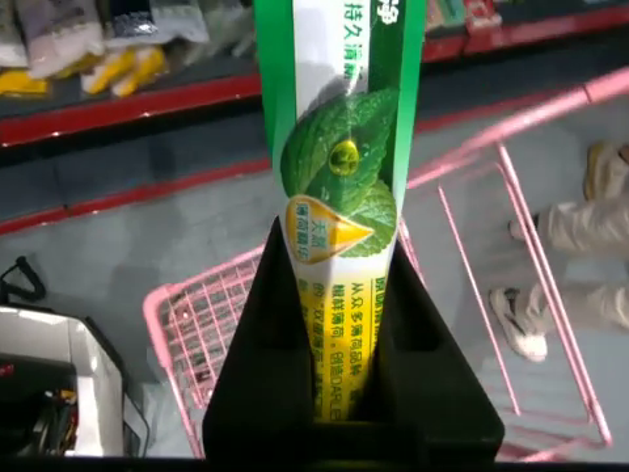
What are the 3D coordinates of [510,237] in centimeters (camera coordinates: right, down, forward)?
(64.3, 0.9, 148.2)

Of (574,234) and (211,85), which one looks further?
(574,234)

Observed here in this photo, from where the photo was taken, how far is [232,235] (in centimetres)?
121.8

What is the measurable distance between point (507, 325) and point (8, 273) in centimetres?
141.5

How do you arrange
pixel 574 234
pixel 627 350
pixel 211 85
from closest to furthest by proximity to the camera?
pixel 211 85, pixel 574 234, pixel 627 350

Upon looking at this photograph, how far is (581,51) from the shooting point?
1.43m

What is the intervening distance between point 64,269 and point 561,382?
1538mm

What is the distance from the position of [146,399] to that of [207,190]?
1.925 ft

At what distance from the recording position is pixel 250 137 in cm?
111.9

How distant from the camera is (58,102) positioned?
2.159 feet

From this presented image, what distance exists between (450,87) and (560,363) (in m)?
0.95

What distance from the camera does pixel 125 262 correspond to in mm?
1127

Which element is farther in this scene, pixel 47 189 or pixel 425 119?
pixel 425 119

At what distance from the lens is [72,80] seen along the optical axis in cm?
66.4

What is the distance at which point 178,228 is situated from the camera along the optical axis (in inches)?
46.24

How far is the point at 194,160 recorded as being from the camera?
3.535 ft

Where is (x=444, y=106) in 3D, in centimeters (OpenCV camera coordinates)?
(36.8, -37.1, 127.5)
